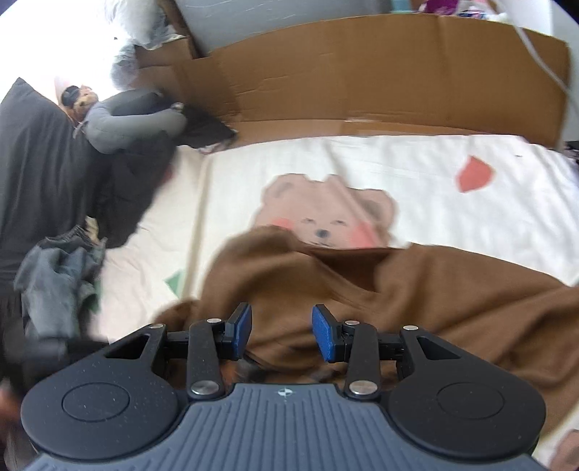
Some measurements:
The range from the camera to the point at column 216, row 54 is 493 mm.
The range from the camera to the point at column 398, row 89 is 392 mm.
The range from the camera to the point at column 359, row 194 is 340 mm.
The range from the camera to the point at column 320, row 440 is 40 mm.
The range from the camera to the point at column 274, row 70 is 485 mm.
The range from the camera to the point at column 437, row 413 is 42 mm.
